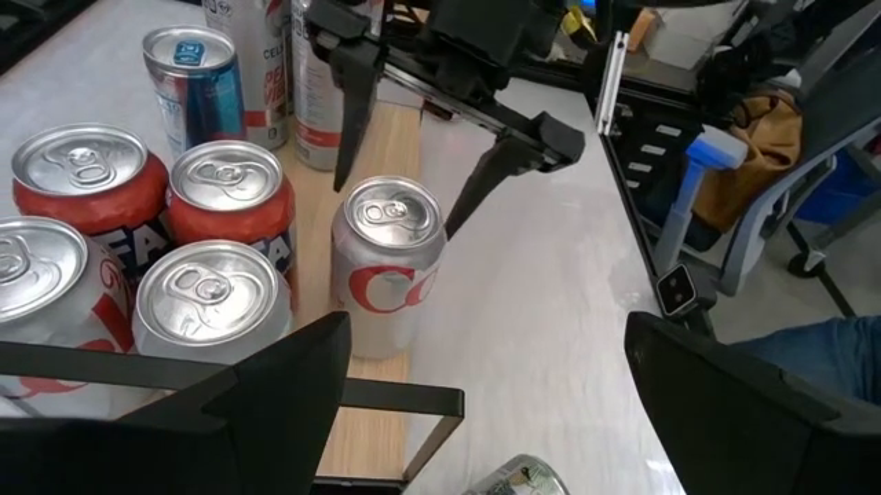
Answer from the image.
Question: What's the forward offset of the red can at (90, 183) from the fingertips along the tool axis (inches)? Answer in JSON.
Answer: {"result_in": 4.4}

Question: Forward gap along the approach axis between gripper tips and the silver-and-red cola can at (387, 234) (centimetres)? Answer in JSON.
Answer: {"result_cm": 12.3}

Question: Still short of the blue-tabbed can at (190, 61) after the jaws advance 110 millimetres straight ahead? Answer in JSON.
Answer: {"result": true}

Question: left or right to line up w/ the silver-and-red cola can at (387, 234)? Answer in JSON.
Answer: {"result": "left"}

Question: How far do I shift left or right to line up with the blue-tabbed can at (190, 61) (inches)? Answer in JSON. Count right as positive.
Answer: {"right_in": -6.4}

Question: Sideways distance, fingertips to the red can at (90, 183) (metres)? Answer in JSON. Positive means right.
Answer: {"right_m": -0.180}

